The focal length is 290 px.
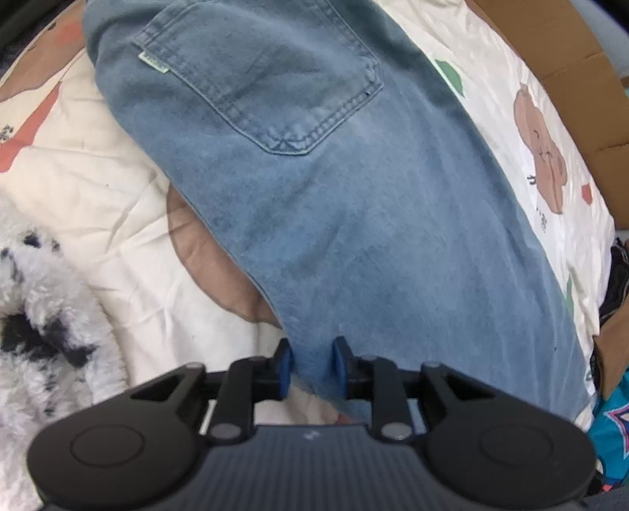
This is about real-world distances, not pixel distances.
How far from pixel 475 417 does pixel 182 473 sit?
67 millimetres

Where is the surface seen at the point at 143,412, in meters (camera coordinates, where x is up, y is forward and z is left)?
(-0.035, 0.058, 0.042)

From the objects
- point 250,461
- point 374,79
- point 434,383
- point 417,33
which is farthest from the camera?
point 417,33

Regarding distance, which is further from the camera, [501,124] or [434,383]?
[501,124]

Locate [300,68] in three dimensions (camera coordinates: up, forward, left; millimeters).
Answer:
(132, 154, 8)

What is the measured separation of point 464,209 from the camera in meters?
0.210

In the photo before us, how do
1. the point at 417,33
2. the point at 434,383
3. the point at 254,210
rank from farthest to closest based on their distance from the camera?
the point at 417,33, the point at 254,210, the point at 434,383

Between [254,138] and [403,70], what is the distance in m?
0.154

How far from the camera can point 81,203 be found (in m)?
0.146

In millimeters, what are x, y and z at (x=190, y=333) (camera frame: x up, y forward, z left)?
(-38, 166, 75)

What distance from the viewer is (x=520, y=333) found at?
240mm

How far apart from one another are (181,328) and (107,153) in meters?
0.133

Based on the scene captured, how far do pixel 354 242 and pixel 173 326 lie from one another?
0.121 metres

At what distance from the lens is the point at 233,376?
8.3cm

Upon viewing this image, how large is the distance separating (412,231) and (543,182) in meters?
0.327

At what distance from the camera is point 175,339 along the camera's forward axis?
0.163 m

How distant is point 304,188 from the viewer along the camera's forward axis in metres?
0.156

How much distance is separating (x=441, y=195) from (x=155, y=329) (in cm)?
22.0

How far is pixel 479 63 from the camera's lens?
26.9 cm

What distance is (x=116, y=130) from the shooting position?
0.152 metres

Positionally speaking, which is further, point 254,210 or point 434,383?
point 254,210

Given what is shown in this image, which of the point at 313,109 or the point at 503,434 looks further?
the point at 313,109

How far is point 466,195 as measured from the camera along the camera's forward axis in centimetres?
21.2
